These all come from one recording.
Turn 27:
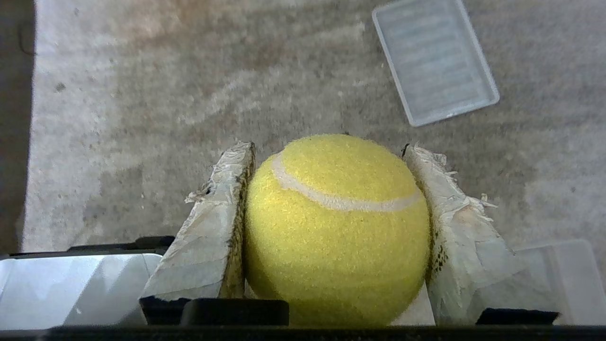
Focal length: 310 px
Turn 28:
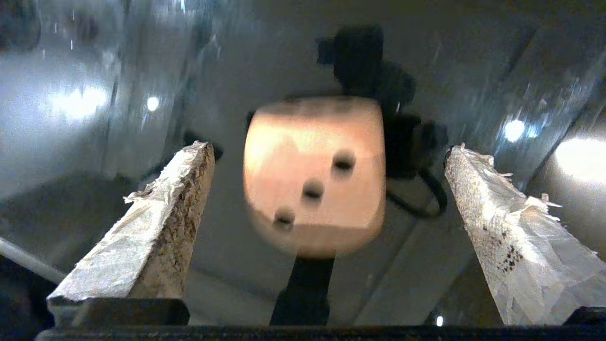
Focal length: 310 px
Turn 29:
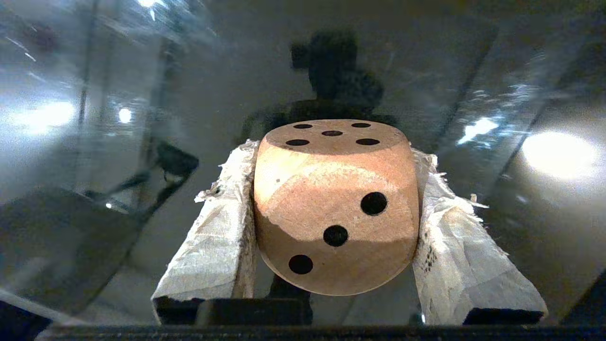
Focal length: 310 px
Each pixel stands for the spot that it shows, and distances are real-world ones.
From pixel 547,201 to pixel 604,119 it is 1.7 inches.
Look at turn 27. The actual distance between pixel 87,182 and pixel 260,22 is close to 20.9 inches.
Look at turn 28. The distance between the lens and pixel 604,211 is 5.6 inches.
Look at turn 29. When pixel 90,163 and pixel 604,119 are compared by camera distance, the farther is pixel 90,163.
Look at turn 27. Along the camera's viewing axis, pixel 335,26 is 26.2 inches out.
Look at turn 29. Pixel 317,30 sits 5.2 inches from the camera.
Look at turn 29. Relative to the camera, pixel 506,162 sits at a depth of 5.9 inches.
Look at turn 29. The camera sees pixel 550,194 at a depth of 5.8 inches.
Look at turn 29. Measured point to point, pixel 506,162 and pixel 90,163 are 8.8 inches apart.
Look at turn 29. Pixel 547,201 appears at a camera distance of 5.9 inches.
